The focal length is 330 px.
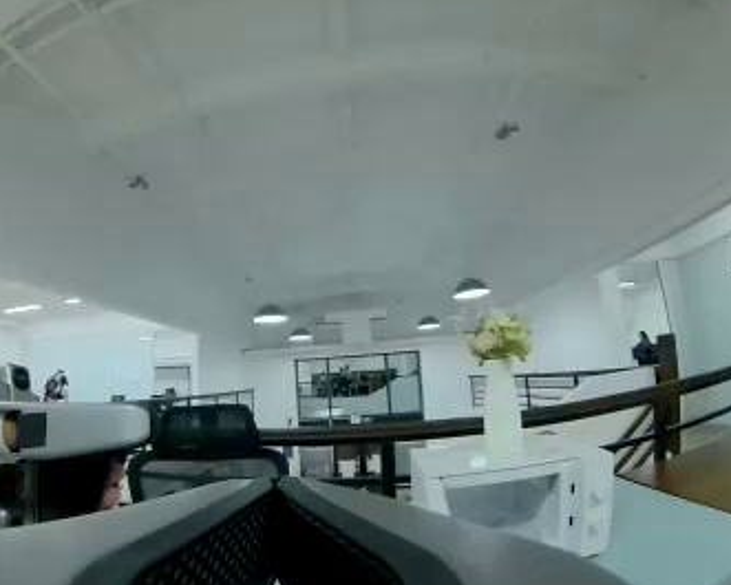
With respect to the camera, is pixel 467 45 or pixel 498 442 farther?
pixel 467 45

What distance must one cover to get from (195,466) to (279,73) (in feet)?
9.137

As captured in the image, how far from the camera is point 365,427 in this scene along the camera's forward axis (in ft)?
4.454

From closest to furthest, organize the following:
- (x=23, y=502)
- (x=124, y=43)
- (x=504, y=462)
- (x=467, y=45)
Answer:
1. (x=23, y=502)
2. (x=504, y=462)
3. (x=124, y=43)
4. (x=467, y=45)

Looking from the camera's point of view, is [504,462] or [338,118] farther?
[338,118]

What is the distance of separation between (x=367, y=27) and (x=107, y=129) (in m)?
2.278

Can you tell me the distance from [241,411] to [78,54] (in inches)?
104.98

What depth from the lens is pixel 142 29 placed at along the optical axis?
1.619m

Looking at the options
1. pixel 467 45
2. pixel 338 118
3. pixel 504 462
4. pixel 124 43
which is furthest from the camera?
pixel 338 118

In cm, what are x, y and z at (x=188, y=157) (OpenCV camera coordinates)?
(-165.0, -135.4, 281.1)

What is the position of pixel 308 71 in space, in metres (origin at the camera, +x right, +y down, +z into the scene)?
(-0.387, -1.806, 2.439)

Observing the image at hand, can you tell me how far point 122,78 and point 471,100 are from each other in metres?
2.991

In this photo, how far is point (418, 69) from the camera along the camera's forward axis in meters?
2.599

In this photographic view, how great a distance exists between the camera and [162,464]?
2.781ft

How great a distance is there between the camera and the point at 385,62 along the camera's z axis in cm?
249.7

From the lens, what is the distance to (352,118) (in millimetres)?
2996

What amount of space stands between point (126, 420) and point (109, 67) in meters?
2.891

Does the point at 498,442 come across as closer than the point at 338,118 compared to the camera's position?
Yes

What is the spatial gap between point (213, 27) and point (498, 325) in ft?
8.445

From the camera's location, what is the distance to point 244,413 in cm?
99.7

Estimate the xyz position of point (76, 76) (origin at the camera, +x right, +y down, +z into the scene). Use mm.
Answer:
(-1999, -1687, 1623)

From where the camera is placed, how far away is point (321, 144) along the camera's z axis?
3214 millimetres

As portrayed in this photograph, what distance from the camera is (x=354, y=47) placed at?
7.601 ft
